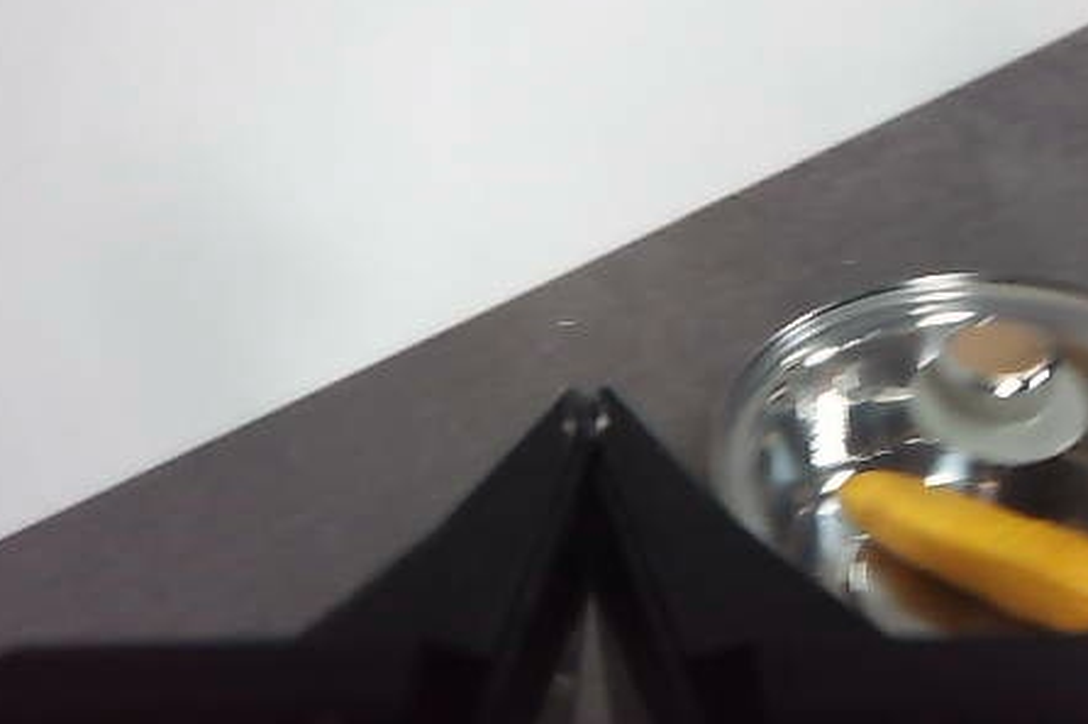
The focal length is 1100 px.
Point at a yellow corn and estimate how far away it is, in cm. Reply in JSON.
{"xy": [1047, 574], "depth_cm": 48.3}
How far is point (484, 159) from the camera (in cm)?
81.3
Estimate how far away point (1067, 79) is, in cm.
99.7
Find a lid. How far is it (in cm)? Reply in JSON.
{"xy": [977, 371], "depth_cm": 44.7}
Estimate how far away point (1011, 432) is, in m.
0.445
